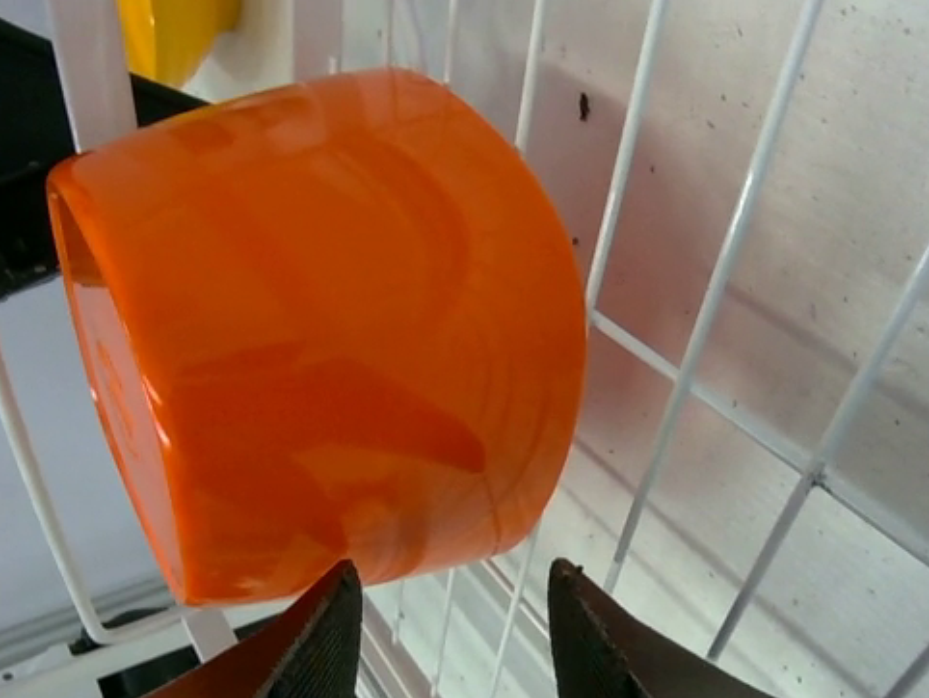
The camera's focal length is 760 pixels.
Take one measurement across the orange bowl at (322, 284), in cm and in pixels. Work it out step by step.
Actual span ≈ 9.9 cm
Edge pixels: (274, 92), (395, 576)
Span in pixels = √((395 - 274)² + (576 - 92)²) = 499 px
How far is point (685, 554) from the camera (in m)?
0.21
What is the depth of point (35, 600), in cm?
76.2
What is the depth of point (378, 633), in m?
0.30
